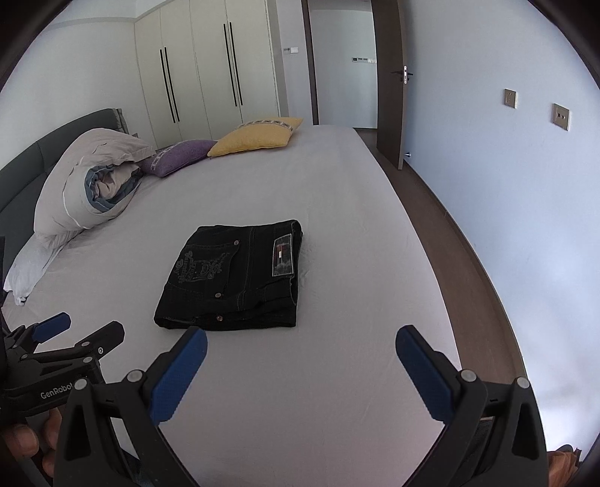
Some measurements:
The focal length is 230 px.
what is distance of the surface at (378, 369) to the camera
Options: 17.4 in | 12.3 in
12.3 in
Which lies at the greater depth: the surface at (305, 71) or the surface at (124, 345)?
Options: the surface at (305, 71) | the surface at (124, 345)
the surface at (305, 71)
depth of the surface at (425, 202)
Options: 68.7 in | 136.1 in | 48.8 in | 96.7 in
68.7 in
